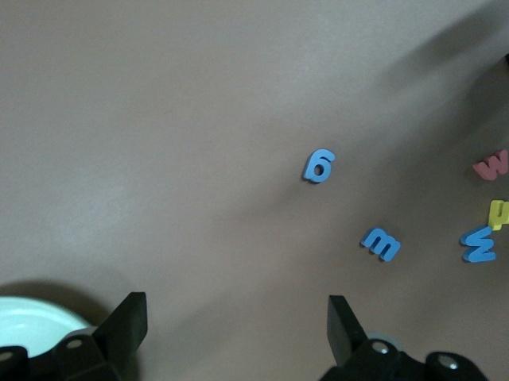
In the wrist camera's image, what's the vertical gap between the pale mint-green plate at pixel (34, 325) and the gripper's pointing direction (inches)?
3.0 inches down

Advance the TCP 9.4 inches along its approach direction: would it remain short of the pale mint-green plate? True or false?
False

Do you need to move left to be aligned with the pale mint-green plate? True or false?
True

